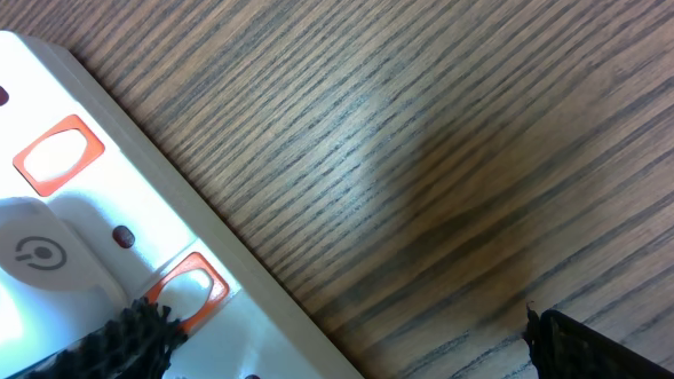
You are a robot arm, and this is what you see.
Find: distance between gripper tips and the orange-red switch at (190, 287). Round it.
5 cm
